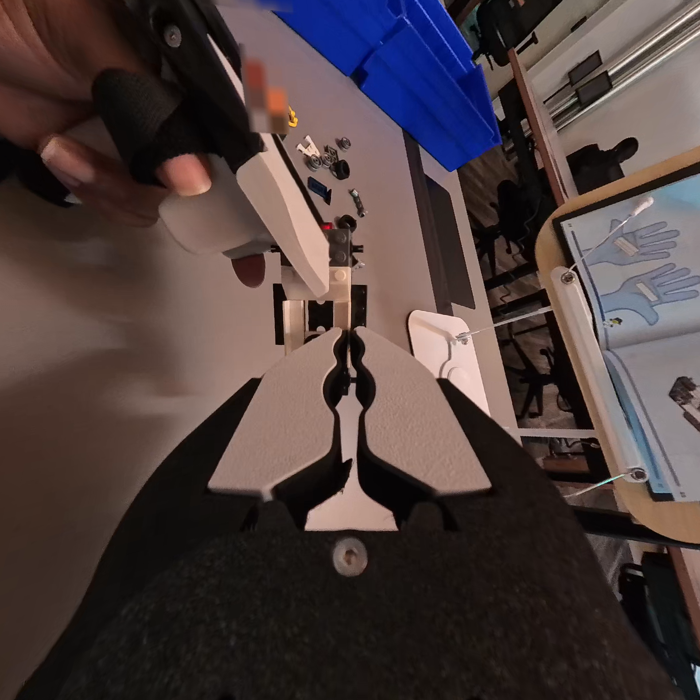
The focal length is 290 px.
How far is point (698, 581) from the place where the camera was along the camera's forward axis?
116.0cm

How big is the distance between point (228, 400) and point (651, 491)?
1.213 ft

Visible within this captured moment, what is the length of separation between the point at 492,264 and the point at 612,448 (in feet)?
7.795

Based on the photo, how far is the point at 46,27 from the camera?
0.098 m

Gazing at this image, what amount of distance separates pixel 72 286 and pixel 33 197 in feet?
0.182

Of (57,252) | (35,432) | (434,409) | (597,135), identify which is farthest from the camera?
(597,135)

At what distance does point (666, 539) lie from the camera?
1.017m

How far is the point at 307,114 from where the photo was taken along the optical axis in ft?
1.177

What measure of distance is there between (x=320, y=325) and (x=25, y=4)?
0.143m

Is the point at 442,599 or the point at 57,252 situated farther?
the point at 57,252

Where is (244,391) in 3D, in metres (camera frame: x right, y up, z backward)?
(-0.032, -0.013, -0.090)

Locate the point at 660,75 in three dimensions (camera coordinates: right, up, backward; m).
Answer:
(3.454, 3.053, -3.268)

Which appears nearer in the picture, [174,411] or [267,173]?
[267,173]

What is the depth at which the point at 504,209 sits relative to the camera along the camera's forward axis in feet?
6.609

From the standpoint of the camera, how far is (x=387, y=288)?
0.379 m

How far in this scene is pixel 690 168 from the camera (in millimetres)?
259

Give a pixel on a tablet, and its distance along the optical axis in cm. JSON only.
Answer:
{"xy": [644, 322], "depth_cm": 26.6}

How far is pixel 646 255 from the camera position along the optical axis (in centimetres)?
26.7
